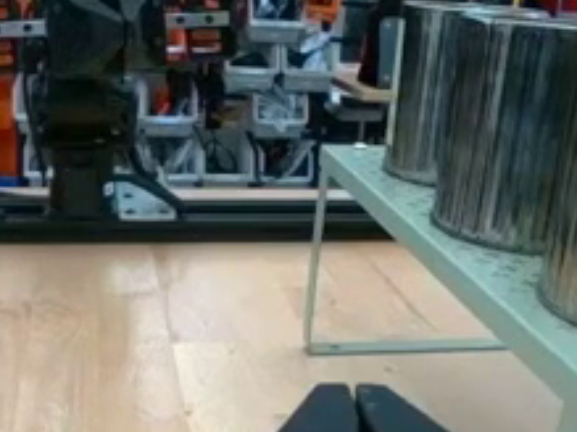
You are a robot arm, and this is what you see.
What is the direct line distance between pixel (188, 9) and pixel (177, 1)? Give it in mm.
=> 34 mm
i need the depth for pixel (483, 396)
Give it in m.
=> 0.518 m
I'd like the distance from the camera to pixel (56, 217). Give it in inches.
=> 29.3 in
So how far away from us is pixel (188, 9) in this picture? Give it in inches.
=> 90.1 in
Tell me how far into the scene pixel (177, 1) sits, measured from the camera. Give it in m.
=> 2.284 m
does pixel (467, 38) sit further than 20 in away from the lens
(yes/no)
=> no
